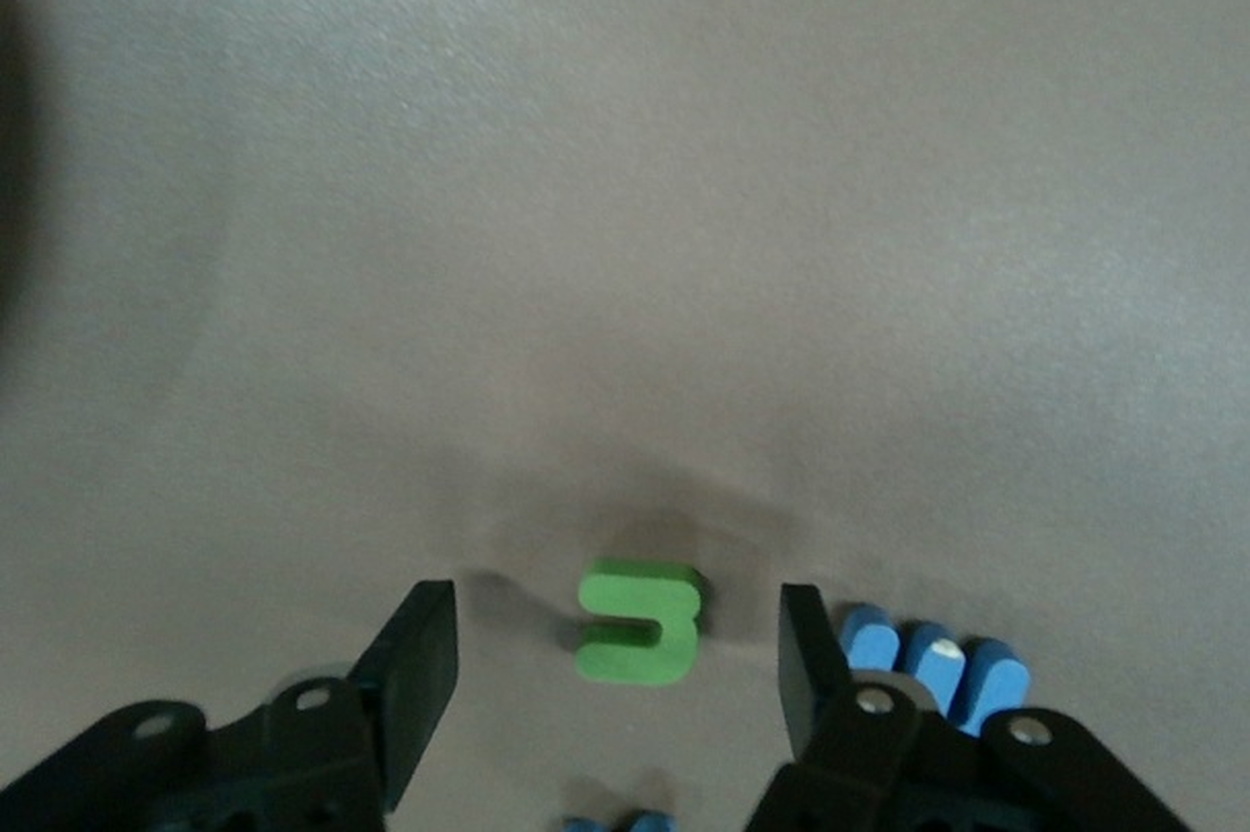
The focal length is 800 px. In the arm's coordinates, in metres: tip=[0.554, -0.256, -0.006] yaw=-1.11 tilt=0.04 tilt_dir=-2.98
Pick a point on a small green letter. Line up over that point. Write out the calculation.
Small green letter: pixel (651, 651)
Going straight down, the gripper lands at: (615, 648)
Gap right in the image ~ 0.008 m
Gap up in the image ~ 0.002 m
Image right, in the arm's axes = (cos(yaw), sin(yaw)) = (cos(-1.11), sin(-1.11)) = (0.445, -0.896)
Image up, in the arm's axes = (-sin(yaw), cos(yaw)) = (0.896, 0.445)
Move = gap right * image right + gap up * image up = 0.008 * (0.445, -0.896) + 0.002 * (0.896, 0.445) = (0.005, -0.006) m
Goal = tip + move = (0.554, -0.256) + (0.005, -0.006) = (0.559, -0.262) m
Distance to move = sqrt(0.005**2 + (-0.006)**2) = 0.008 m
Already lined up (within 0.02 m)? 0.008 < 0.02, so yes
